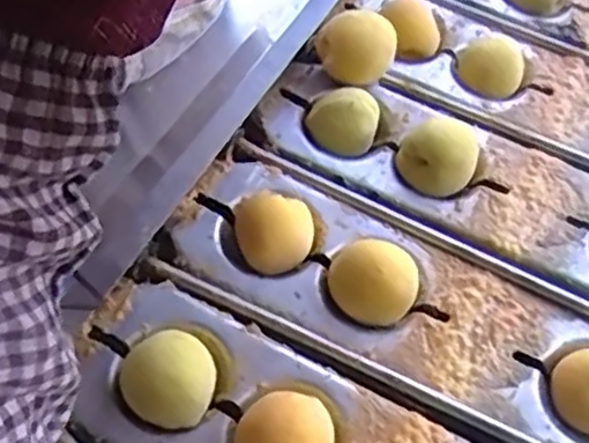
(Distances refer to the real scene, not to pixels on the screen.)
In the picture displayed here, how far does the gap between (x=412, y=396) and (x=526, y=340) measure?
0.103 meters

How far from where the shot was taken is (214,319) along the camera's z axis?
56.3cm

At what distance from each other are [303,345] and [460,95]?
298 mm

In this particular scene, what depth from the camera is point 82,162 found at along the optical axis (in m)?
0.313

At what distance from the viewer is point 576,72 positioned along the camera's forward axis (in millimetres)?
730

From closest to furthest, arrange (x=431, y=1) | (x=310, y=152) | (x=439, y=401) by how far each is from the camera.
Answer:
(x=439, y=401) → (x=310, y=152) → (x=431, y=1)

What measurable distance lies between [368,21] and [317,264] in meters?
0.228

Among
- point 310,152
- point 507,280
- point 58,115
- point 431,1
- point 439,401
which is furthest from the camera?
point 431,1

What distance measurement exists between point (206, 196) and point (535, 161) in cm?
29.0

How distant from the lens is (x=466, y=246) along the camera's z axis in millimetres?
607

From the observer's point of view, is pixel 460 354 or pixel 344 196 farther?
pixel 344 196

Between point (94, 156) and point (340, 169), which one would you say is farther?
point (340, 169)

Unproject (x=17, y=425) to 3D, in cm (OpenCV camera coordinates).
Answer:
(-11.3, 8.4, 31.3)

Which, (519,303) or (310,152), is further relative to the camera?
(310,152)

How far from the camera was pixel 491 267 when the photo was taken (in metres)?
0.597

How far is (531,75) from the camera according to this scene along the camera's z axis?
0.729 m

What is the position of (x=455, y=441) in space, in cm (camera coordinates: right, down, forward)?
(11.2, 15.3, 51.8)

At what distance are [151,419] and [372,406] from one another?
0.153 metres

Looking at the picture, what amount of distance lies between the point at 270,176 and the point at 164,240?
0.352ft

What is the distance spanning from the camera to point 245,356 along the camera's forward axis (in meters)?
0.548

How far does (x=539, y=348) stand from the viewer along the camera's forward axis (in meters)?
0.564

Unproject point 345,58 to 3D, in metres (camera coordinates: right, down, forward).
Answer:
(0.046, -0.144, 0.666)

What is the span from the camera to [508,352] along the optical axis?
56.2cm
